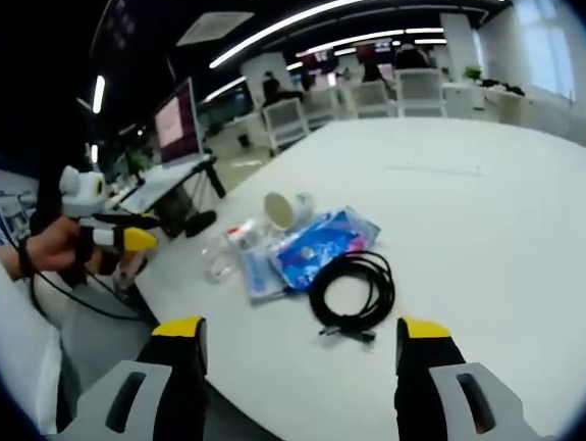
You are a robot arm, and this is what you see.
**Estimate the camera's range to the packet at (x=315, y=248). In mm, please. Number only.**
315

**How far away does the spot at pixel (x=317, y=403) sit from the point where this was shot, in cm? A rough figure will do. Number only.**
16

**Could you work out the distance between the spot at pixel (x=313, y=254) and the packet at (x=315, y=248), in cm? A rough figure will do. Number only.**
1

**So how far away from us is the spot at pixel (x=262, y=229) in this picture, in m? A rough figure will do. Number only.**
0.41

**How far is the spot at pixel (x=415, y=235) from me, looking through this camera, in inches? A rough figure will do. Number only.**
12

